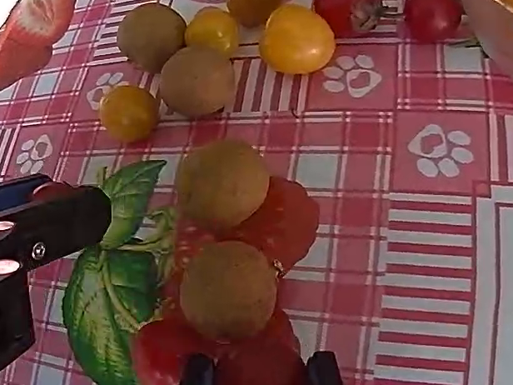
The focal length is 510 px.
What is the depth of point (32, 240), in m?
0.127
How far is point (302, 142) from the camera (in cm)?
15.9
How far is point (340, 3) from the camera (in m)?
0.153
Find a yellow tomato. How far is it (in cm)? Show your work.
Location: (295, 42)
Opposite edges: (264, 31), (333, 51)
Size in the image = √((333 − 264)² + (51 − 31)²) = 72 px
True size ≈ 2.3 cm
Distance = focal length × true size ÷ size in the image = 510 × 2.3 ÷ 72 = 16.3 cm
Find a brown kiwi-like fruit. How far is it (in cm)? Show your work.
Location: (230, 290)
Opposite edges: (228, 241), (228, 339)
Size in the image = 339 − 241 = 98 px
True size ≈ 2.6 cm
Distance = focal length × true size ÷ size in the image = 510 × 2.6 ÷ 98 = 13.5 cm
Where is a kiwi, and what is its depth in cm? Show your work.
Location: (221, 177)
Opposite edges: (177, 206), (264, 162)
Size in the image = √((264 − 177)² + (206 − 162)²) = 97 px
True size ≈ 2.9 cm
Distance = focal length × true size ÷ size in the image = 510 × 2.9 ÷ 97 = 15.2 cm
